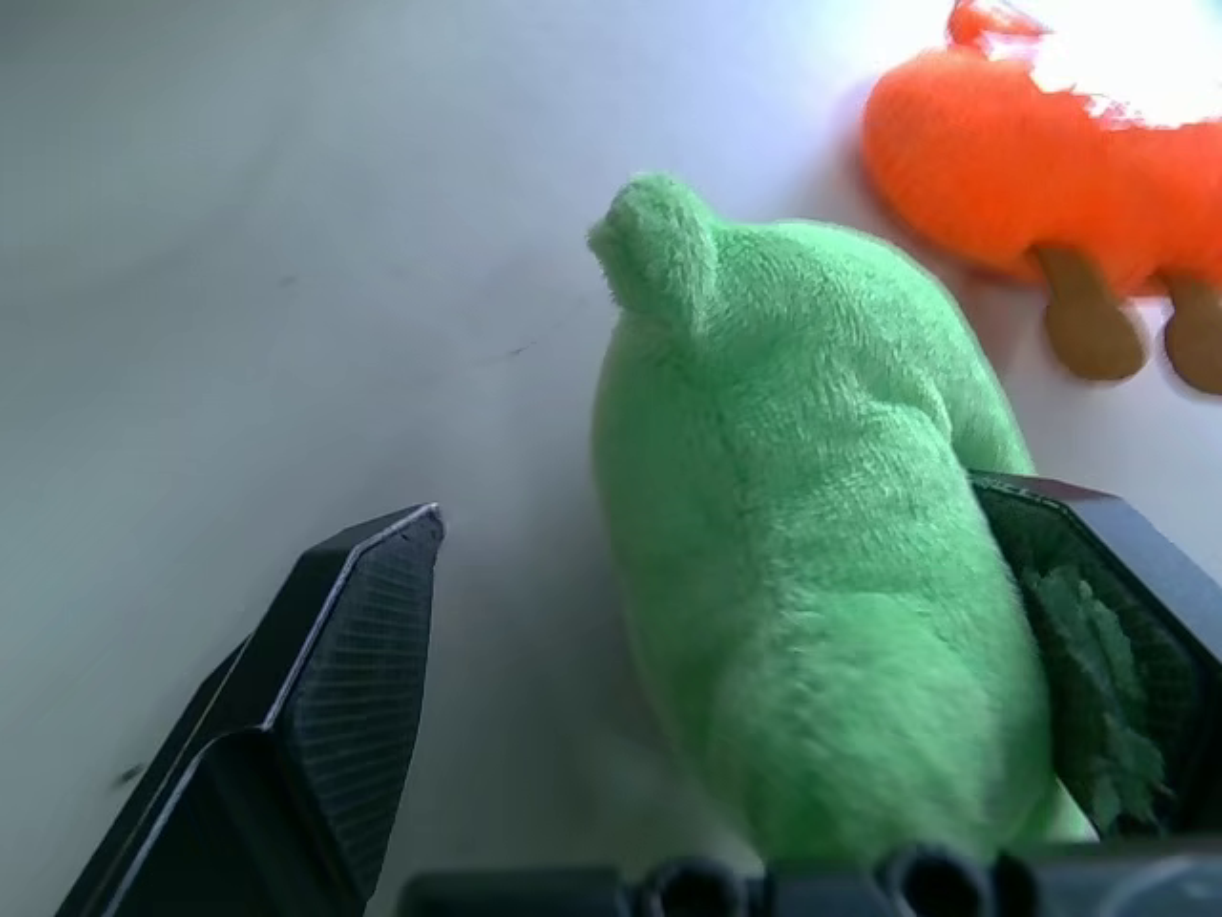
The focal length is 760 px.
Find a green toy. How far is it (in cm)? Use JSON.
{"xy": [823, 574], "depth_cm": 7.2}
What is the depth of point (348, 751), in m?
0.070
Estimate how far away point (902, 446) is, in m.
0.082
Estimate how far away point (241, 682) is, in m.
0.064
